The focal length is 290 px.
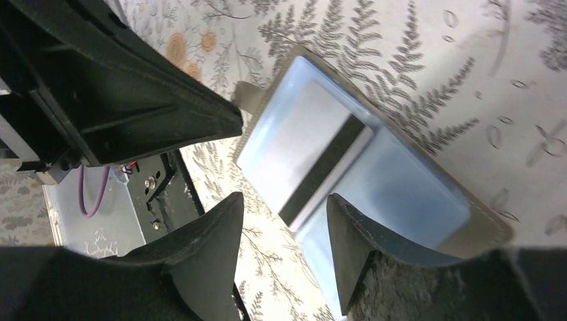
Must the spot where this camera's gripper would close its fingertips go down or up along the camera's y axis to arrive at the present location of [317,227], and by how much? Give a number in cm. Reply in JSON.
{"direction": "down", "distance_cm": 2.2}

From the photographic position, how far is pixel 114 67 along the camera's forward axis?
5.07 inches

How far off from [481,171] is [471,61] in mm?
51

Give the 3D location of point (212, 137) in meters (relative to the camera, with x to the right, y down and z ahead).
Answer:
(-0.042, -0.015, 0.163)

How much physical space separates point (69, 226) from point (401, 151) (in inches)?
26.40

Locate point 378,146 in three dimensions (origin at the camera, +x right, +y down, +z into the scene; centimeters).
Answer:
(4.9, -0.9, 15.3)

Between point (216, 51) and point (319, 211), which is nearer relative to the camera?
point (319, 211)

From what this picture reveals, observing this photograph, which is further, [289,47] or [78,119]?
[289,47]

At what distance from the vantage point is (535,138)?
12.0 cm

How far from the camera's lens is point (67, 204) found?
57.7 centimetres

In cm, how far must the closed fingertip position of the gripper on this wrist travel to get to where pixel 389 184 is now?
5.5

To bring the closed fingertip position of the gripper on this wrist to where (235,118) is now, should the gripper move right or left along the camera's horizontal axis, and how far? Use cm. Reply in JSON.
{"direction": "left", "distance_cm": 2.7}

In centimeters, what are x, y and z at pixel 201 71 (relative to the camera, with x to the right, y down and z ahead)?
(-7.8, -8.5, 26.4)

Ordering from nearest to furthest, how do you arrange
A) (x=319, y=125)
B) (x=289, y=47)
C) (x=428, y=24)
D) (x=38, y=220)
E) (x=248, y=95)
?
1. (x=428, y=24)
2. (x=319, y=125)
3. (x=289, y=47)
4. (x=248, y=95)
5. (x=38, y=220)

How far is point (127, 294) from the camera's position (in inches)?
1.91

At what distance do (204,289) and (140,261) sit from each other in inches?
1.01

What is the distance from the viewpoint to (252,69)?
222mm

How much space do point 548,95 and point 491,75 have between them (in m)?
0.023

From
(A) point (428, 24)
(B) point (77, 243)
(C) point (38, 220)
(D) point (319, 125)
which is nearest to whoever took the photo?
(A) point (428, 24)

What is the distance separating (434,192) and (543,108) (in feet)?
0.179

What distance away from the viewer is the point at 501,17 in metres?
0.125

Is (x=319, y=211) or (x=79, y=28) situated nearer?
(x=79, y=28)

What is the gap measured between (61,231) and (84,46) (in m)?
0.673

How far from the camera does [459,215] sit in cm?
13.3

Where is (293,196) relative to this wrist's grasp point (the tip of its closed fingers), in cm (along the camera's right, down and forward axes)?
(0.5, 0.4, 4.6)

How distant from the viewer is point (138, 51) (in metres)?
0.141

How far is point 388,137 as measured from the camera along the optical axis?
5.91 inches
